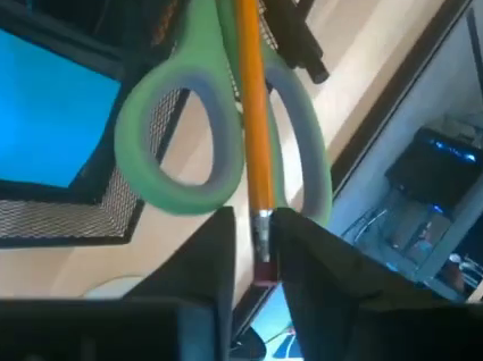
The side-to-side move that centers the gripper on the orange pencil is 0.002m right.
Counting only the direction the gripper points, the orange pencil is ahead of the jaw tips by 0.006m.
In the gripper's frame, the orange pencil sits relative to its pointing line, up or down, at 0.023m up.
